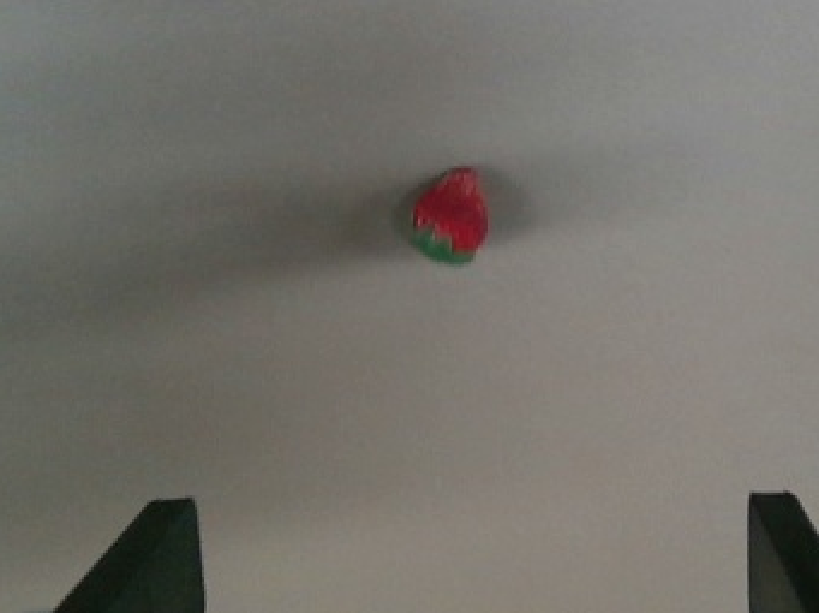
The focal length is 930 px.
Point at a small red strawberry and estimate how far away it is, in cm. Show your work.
Location: (452, 210)
Opposite edges: (449, 171), (449, 263)
Apparent size = 263 - 171 = 92 px
True size: about 3.6 cm
Distance from the camera = focal length * true size / apparent size = 930 * 3.6 / 92 = 36.4 cm
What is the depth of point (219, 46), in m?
0.35
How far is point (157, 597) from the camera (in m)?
0.13
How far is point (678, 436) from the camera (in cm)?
43.1
